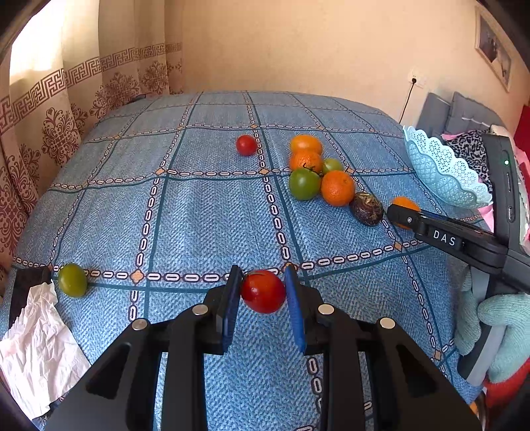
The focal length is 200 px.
How wide does the hand have to open to take the green tomato seen at 304,181 in millimeters?
33 mm
The blue checked bedspread seen at 157,204 and the cherry tomato seen at 262,289: which of them is farther from the lens?
the blue checked bedspread
distance from camera to the green tomato seen at 304,181 in millimeters?
199 mm
Please determine how far apart the cherry tomato seen at 262,289 and the blue checked bedspread seen at 157,204 are. Use millimeters.
147 mm
